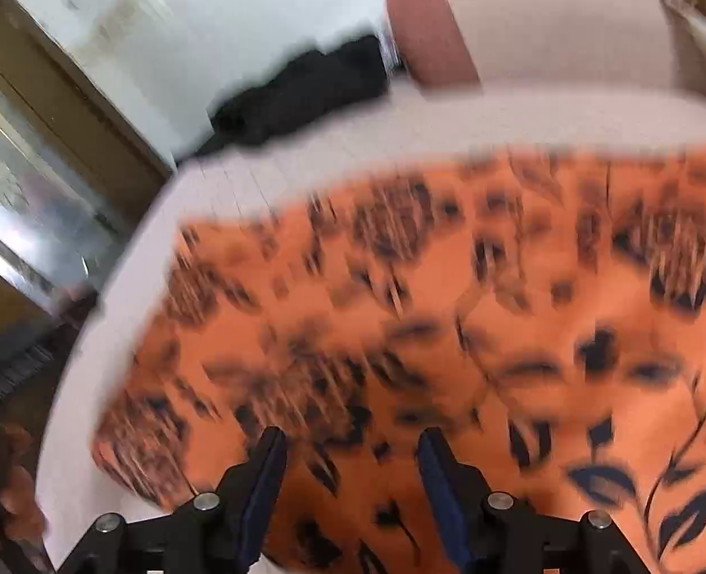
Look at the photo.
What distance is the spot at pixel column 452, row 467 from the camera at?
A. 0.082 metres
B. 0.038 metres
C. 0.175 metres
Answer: A.
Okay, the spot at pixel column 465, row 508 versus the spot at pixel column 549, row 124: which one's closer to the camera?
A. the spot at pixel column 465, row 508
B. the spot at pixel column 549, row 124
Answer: A.
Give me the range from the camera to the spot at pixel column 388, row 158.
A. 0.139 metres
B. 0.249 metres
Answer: B.
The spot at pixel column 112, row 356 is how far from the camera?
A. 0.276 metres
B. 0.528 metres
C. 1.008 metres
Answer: A.
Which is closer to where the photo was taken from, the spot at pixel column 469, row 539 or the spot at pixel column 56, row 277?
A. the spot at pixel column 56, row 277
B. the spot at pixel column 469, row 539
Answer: B.
